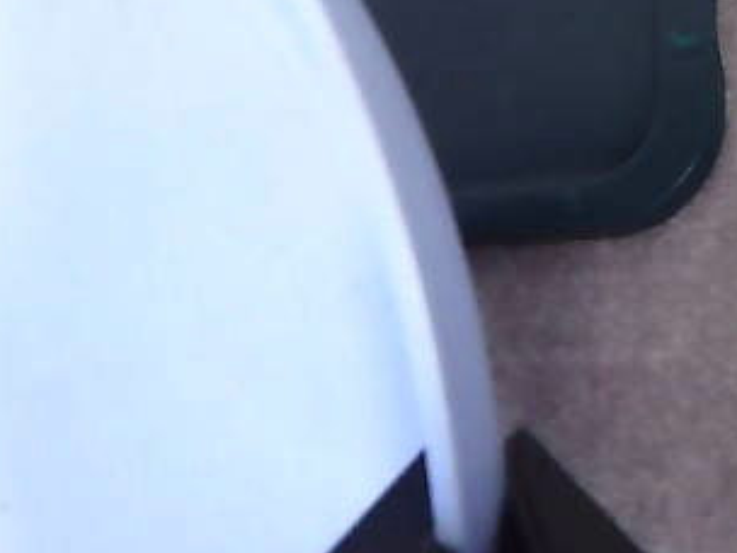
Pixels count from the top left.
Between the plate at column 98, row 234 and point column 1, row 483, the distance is 6.0cm.
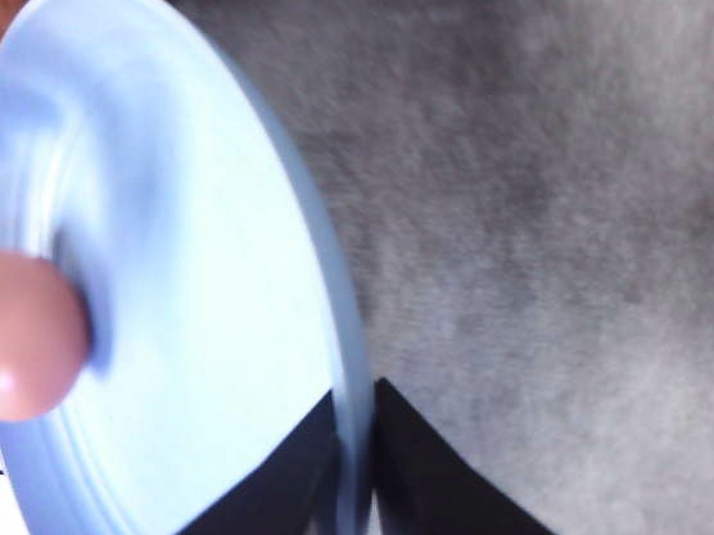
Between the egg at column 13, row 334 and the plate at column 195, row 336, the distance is 6.0cm.
